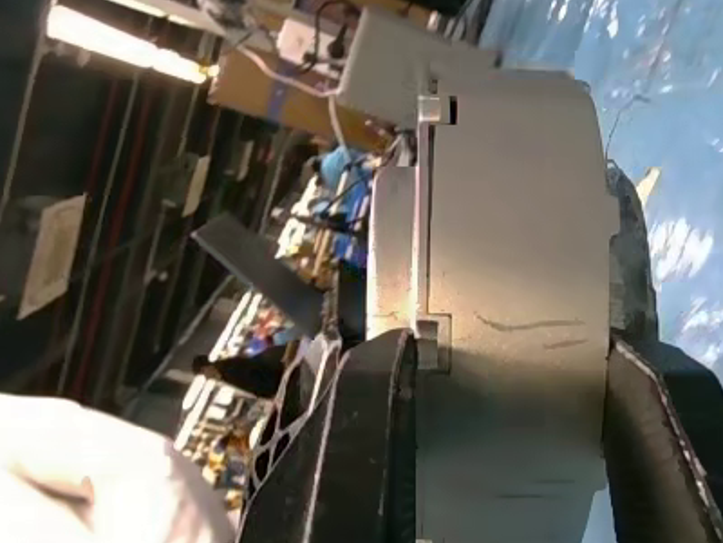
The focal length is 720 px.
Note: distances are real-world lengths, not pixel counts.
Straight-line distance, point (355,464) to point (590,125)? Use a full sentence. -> distance from point (355,464) to point (590,125) is roughly 2.3 in
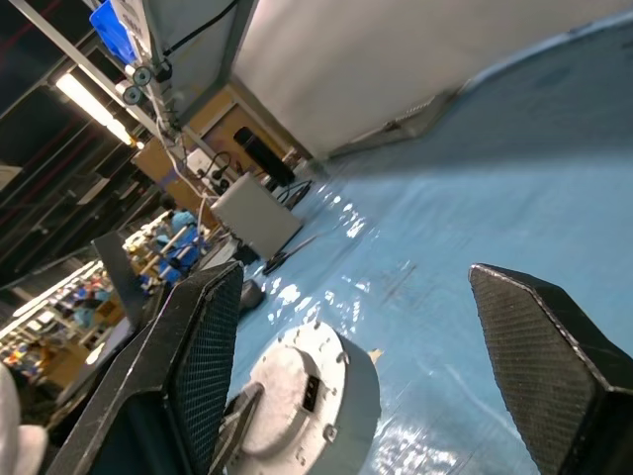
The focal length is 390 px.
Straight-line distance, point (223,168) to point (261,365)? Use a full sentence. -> distance from point (223,168) to point (261,365) is roughly 37.1 in
